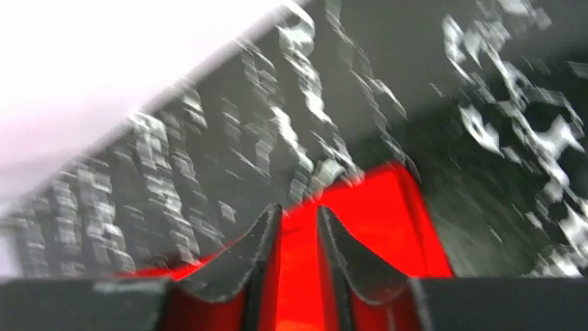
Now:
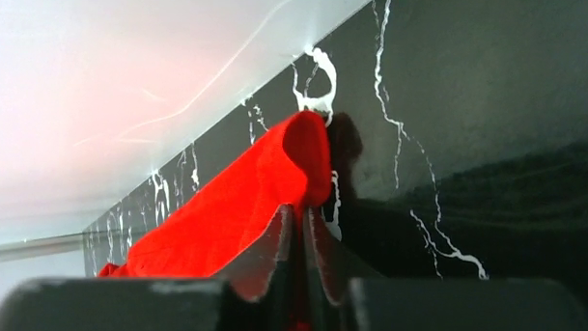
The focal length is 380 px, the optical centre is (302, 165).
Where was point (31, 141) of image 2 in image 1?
[87, 68]
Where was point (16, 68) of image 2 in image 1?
[140, 5]
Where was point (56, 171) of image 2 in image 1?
[69, 106]
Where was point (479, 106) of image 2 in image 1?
[376, 19]
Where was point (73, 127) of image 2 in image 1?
[124, 56]
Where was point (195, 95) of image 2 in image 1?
[213, 32]
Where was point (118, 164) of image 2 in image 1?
[117, 101]
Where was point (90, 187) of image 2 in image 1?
[73, 132]
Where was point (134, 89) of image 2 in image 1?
[184, 25]
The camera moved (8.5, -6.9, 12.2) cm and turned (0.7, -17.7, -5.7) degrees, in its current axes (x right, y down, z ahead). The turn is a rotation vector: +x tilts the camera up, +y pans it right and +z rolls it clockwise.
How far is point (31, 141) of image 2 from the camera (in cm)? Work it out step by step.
Same point in image 1: (87, 68)
Lens distortion: small
Corrected for the turn = (87, 68) rotated by (-0.7, 17.7, 5.7) degrees = (232, 70)
Disparity in x = 232 - 31 = 201 px
Pixels from centre = 232 - 302 = -70 px
Depth = (focal length × move right - pixels from centre × move ahead) / disparity = (380 × 8.5 - (-70) × 12.2) / 201 = (3230 - (-854)) / 201 = 4084 / 201 = 20.3 cm
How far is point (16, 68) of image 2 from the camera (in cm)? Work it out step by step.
Same point in image 1: (140, 5)
Lens distortion: small
Corrected for the turn = (140, 5) rotated by (-0.7, 17.7, 5.7) degrees = (281, 13)
Disparity in x = 281 - 16 = 265 px
Pixels from centre = 281 - 302 = -21 px
Depth = (focal length × move right - pixels from centre × move ahead) / disparity = (380 × 8.5 - (-21) × 12.2) / 265 = (3230 - (-256.2)) / 265 = 3486.2 / 265 = 13.2 cm
